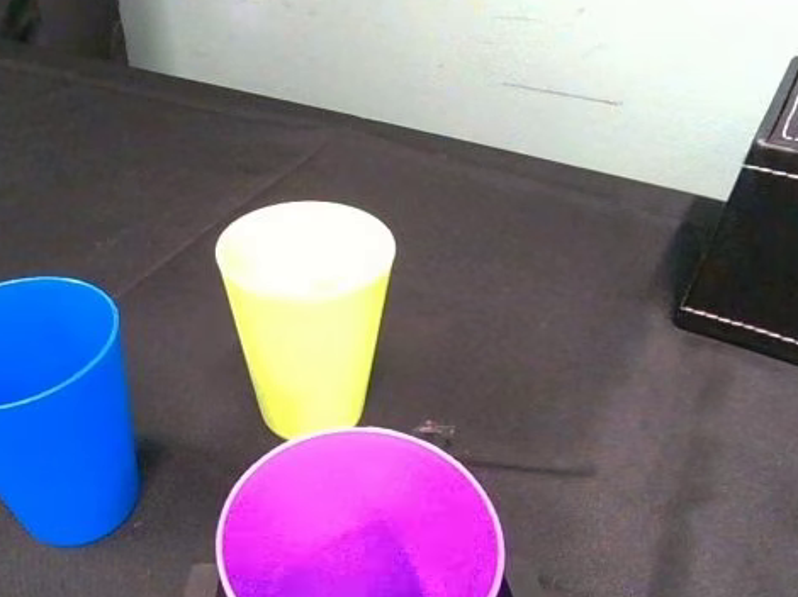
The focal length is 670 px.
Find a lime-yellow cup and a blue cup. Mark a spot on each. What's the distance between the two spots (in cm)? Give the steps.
Lime-yellow cup: at (304, 316), depth ≈ 22.0 cm
Blue cup: at (21, 406), depth ≈ 18.1 cm
Difference in the image plane ≈ 8.1 cm
Depth difference = 22.0 - 18.1 = 3.9 cm
Total distance = √(difference in the image plane² + depth difference²) = √(8.1² + 3.9²) = 9.0 cm
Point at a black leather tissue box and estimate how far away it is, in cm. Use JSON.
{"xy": [786, 223], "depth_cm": 27.5}
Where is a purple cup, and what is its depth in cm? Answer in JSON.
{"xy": [357, 569], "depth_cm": 19.0}
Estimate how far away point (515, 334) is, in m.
0.33
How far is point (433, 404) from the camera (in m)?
0.29
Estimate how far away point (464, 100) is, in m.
0.75
